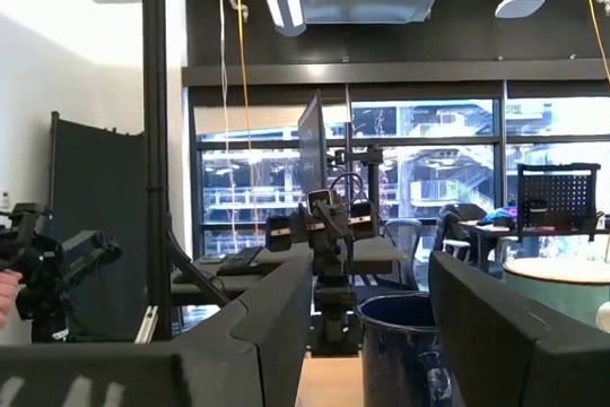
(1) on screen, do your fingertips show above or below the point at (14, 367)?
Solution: above
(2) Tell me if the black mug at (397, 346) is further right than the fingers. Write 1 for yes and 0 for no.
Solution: 1
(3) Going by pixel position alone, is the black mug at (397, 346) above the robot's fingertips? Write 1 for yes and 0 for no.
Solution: 0
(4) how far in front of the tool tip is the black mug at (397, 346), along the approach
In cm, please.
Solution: 11.4cm
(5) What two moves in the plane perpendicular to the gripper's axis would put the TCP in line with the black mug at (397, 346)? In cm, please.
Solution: right 3.1cm, then down 13.3cm
